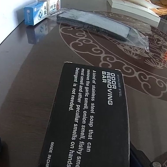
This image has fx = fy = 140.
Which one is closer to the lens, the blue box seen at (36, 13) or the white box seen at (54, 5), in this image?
The blue box
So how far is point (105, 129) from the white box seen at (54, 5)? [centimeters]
31.8 cm
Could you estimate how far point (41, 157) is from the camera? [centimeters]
6.9 cm
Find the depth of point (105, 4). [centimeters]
45.0 cm
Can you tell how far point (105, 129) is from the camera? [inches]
3.5 in
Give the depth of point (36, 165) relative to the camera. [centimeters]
9.2 cm
